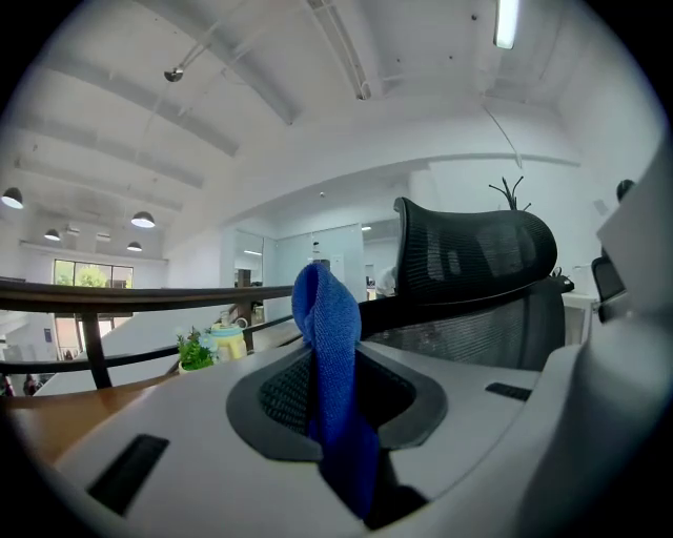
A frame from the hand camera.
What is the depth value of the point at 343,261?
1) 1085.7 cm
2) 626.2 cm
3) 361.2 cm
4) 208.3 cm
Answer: 3
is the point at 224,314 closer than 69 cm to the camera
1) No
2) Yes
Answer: 2
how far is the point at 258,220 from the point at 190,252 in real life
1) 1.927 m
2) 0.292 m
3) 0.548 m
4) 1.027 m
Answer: 1
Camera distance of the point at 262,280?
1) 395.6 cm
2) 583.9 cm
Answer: 1
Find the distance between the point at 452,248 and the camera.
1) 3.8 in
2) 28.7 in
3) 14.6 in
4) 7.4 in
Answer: 4
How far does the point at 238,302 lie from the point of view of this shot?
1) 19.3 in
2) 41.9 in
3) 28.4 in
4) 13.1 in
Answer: 3
